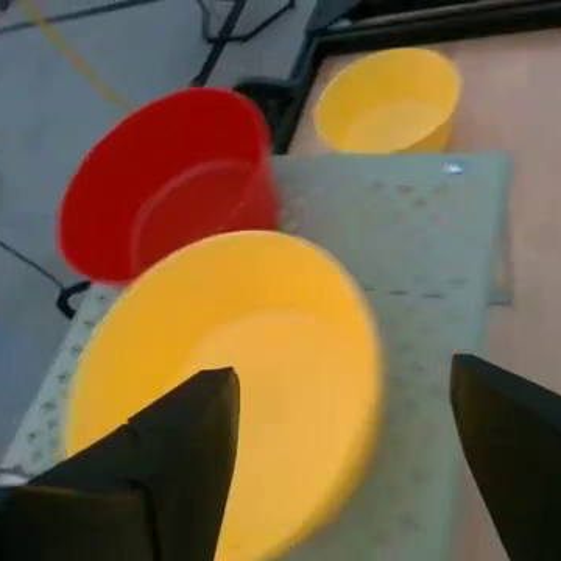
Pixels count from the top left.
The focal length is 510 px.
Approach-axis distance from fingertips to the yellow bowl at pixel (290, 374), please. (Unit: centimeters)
About 7.4 centimeters.
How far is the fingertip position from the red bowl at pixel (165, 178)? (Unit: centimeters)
About 21.8 centimeters.
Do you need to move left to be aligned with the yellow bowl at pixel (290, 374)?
Yes.
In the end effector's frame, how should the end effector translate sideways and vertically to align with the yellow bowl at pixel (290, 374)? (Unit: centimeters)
Left: 1.2 centimeters, then down: 4.3 centimeters.
